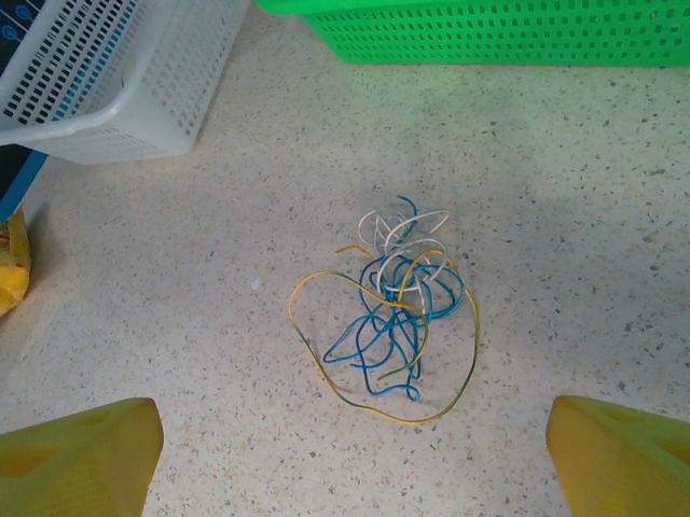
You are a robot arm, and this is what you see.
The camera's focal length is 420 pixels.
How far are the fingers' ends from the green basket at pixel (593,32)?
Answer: I estimate 278 mm.
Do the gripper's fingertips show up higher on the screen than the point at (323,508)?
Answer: Yes.
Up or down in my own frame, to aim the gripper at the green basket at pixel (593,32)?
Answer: It's up in the gripper's frame.
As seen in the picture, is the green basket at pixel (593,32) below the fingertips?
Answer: No.
